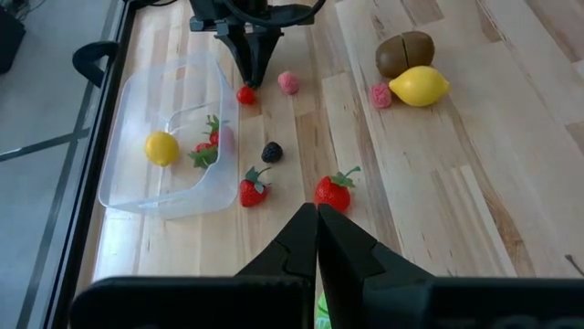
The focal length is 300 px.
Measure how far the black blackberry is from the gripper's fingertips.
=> Distance from the claw tips to the black blackberry is estimated at 0.245 m.
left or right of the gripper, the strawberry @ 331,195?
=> Relative to the gripper, the strawberry @ 331,195 is on the right.
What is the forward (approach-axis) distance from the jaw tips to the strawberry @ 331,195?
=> The strawberry @ 331,195 lies ahead of the gripper tips, along the gripper axis, by 0.170 m.
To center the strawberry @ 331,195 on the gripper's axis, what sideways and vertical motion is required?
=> Aligning the claw with the strawberry @ 331,195 in the tool frame takes 0.026 m right and 0.071 m down.
